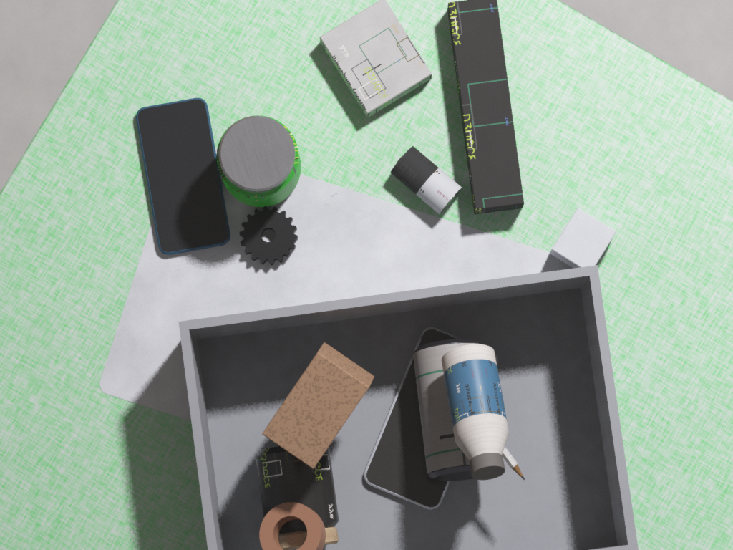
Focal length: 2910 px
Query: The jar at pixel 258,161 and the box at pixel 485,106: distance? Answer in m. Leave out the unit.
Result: 0.23
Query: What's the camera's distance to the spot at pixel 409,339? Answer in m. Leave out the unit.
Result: 2.73
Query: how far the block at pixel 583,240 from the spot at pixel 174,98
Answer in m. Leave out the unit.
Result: 0.41
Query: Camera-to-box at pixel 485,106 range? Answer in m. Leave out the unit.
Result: 2.71
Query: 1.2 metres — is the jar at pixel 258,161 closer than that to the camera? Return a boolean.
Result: false
